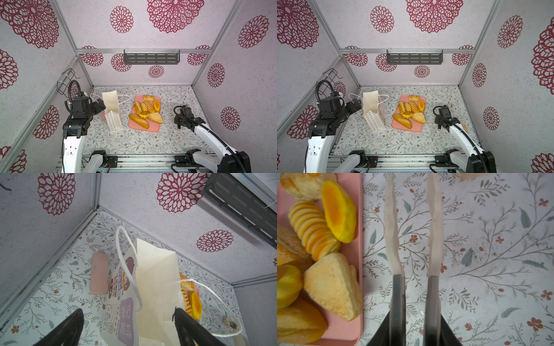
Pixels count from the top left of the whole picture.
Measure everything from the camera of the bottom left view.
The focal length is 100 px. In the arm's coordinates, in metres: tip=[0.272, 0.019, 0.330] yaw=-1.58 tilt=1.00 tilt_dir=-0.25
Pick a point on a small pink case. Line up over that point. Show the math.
Small pink case: pixel (100, 273)
Spot straight below the gripper: (99, 315)
Gap right in the picture ≈ -0.019 m
Gap up in the picture ≈ 0.141 m
Picture right, in the arm's axes = (cos(yaw), sin(yaw)) = (cos(-1.58), sin(-1.58)) = (-0.009, -1.000)
Picture up, in the arm's axes = (-sin(yaw), cos(yaw)) = (1.000, -0.009)
Move = gap right × picture right + gap up × picture up = -0.019 × (-0.009, -1.000) + 0.141 × (1.000, -0.009) = (0.141, 0.018) m
Goal = tip + move = (0.272, 0.019) + (0.141, 0.018) = (0.413, 0.037) m
Distance to move = √(0.141² + 0.018²) = 0.142 m
Lined up already (within 0.02 m)? 0.142 ≥ 0.02, so no
